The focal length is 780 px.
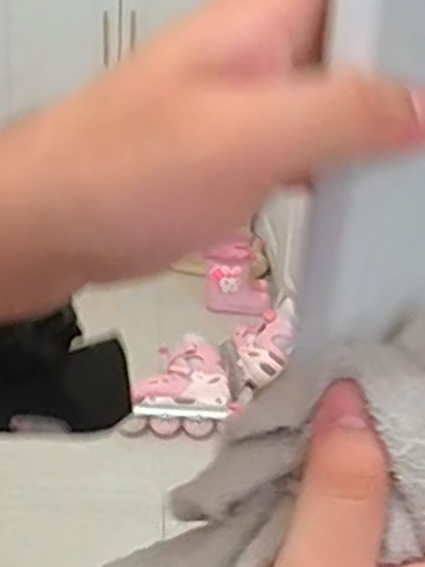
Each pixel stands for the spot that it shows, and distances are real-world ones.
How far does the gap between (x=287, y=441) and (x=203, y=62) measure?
0.118m

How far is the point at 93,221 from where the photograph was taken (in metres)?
0.212

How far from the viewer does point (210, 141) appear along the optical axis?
19.0 centimetres

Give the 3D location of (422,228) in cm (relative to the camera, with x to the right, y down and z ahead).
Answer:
(15.5, -4.1, 58.7)

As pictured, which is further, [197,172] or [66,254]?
[66,254]

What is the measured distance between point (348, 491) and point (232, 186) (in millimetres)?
88

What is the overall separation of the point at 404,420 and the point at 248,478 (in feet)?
0.172

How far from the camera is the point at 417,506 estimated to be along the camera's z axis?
22.0cm

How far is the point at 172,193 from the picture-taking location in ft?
0.655

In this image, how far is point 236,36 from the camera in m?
0.200

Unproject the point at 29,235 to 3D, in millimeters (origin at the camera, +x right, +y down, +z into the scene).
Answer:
(-53, -14, 222)

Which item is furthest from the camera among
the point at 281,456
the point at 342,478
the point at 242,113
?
the point at 281,456

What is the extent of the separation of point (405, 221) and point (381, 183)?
0.110ft

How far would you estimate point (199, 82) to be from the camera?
0.195 metres

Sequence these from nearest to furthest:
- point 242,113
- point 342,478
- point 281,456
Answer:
point 242,113 → point 342,478 → point 281,456

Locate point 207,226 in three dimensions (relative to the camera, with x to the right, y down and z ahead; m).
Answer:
(-0.001, -0.015, 0.210)

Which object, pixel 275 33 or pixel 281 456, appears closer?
pixel 275 33

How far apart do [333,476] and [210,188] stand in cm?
8.6

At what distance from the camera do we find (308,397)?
239 millimetres

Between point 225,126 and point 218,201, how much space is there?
0.022m

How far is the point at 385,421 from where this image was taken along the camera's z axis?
0.221 meters

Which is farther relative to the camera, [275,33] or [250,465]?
[250,465]

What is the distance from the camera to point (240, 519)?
0.249 meters
